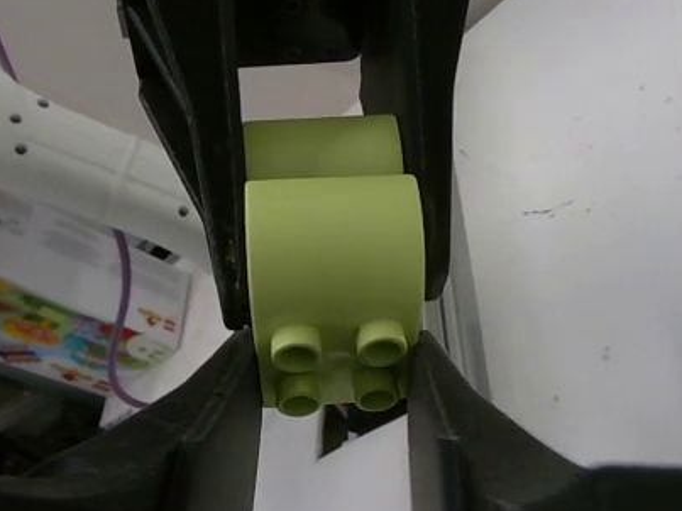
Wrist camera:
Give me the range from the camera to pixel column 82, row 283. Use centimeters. 78.4
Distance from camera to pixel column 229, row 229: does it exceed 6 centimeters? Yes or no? Yes
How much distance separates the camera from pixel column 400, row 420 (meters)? 0.477
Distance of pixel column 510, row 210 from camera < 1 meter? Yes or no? Yes
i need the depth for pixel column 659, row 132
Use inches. 16.4
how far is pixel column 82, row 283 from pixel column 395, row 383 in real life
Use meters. 0.720
